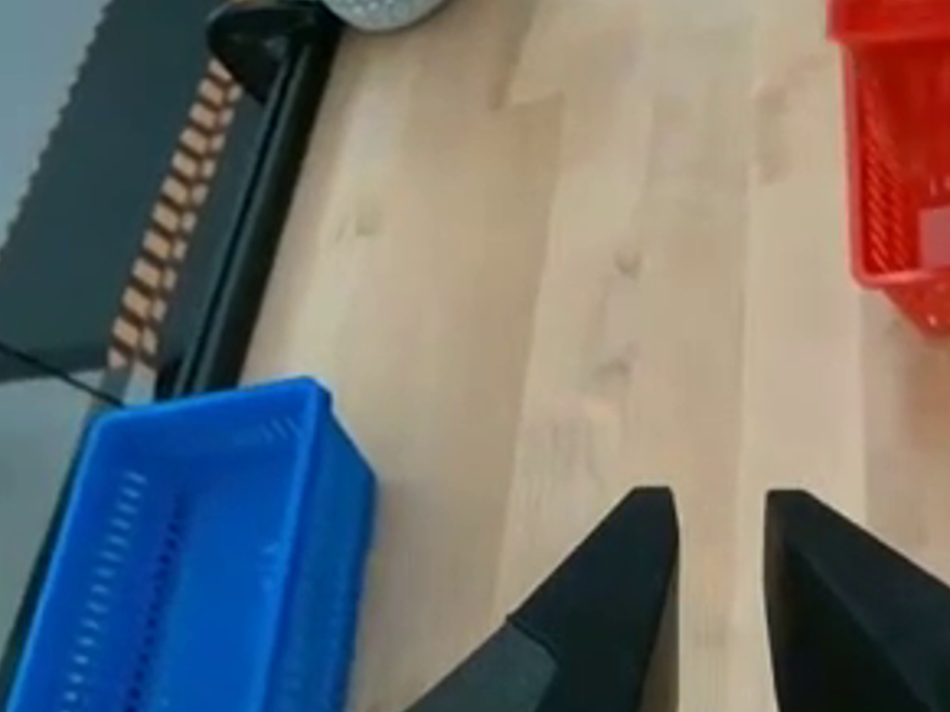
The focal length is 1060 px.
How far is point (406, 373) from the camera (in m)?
0.471
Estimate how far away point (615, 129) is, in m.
0.495
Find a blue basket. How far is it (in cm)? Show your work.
Pixel: (194, 631)
Endpoints: (57, 551), (357, 599)
Size in pixels = √((357 - 57)² + (599 - 551)²) = 304 px
True size ≈ 11.9 cm
Distance = focal length × true size / size in pixels = 1060 × 11.9 / 304 = 41.5 cm
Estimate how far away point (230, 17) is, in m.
0.600
